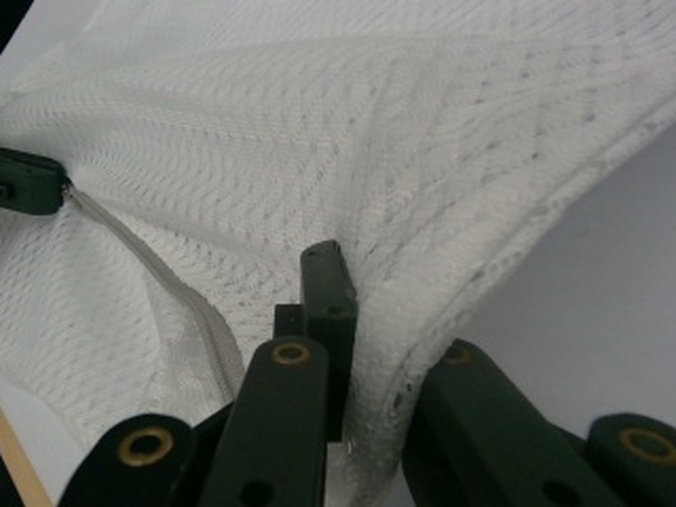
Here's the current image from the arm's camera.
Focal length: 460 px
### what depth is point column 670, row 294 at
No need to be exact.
0.11 m or so.

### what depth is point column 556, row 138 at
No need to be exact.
0.11 m or so.

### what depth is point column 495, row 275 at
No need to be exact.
0.09 m or so.

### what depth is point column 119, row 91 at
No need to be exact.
0.22 m or so.

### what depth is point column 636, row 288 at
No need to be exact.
0.12 m or so.

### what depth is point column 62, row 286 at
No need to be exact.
0.22 m or so.

